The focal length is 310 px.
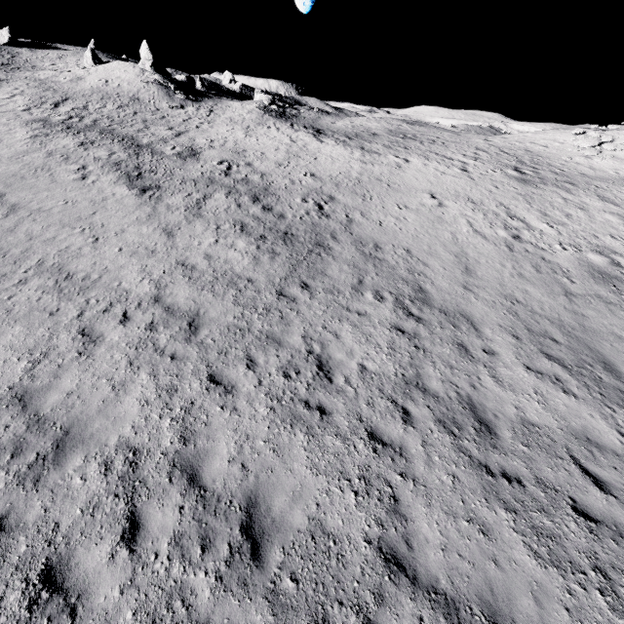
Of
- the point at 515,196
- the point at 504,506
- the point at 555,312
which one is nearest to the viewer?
the point at 504,506

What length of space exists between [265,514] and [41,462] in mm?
4309

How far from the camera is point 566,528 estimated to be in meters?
5.83

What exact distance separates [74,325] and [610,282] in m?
21.2

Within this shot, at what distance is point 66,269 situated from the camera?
10805 mm

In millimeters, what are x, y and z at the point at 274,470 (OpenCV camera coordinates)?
(-739, 3118, 6141)

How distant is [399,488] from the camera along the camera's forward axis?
20.0 ft

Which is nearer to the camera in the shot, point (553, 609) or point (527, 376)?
point (553, 609)

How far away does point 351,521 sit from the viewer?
18.2 ft

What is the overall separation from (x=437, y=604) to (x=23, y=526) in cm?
661

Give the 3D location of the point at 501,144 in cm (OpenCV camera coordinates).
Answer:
(1975, -1742, 3250)

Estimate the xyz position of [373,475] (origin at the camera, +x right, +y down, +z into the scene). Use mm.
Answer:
(1242, 3276, 6258)

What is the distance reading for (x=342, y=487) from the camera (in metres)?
6.00

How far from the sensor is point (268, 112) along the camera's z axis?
37.4 meters

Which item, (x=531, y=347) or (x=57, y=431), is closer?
(x=57, y=431)

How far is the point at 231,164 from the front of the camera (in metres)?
21.1

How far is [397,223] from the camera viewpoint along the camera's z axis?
16.7 meters

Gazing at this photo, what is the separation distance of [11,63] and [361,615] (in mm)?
69163

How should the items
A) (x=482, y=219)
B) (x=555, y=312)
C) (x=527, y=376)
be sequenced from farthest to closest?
(x=482, y=219) → (x=555, y=312) → (x=527, y=376)

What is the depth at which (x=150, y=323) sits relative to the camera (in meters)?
9.14

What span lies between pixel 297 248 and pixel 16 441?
10.5 metres

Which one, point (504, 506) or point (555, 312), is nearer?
point (504, 506)

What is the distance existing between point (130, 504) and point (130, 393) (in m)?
2.54
